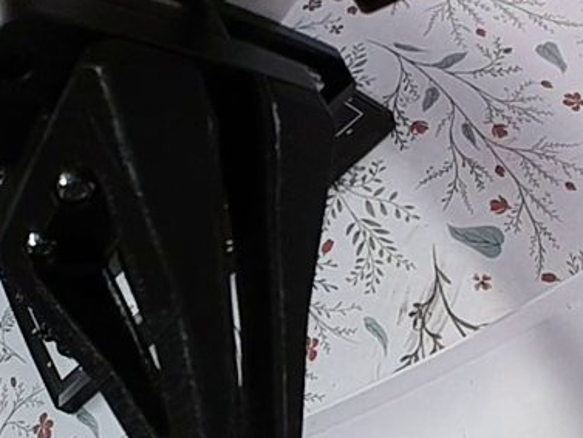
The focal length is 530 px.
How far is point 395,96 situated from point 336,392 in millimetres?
203

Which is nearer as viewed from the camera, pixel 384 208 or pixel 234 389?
pixel 234 389

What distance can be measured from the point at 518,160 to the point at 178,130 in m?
0.273

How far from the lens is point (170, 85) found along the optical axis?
82 mm

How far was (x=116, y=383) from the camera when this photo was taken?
0.300 feet

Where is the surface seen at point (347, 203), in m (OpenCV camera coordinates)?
(0.034, -0.010, 0.323)

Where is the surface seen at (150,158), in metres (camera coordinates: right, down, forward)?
(-0.021, -0.009, 0.077)

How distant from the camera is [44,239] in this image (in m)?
0.100

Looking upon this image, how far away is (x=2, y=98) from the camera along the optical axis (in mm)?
79

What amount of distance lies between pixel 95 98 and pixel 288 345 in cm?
5.2

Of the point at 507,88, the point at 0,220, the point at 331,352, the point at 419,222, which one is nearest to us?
the point at 0,220

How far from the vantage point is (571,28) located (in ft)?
1.132

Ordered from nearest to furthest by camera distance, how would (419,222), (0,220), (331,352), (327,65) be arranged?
(0,220)
(327,65)
(331,352)
(419,222)

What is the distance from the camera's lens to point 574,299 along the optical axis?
0.820ft

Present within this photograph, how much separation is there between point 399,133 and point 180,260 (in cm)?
28.3

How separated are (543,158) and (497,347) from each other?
12.3 cm

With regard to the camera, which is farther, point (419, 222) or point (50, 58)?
point (419, 222)

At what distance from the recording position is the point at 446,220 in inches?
11.72

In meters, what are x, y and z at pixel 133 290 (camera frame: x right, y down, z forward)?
(-0.025, 0.011, 0.080)

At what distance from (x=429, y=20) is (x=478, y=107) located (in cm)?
9.9

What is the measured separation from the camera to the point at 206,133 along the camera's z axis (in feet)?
0.279

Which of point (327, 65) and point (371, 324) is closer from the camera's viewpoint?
point (327, 65)

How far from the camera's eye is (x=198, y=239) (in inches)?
3.16
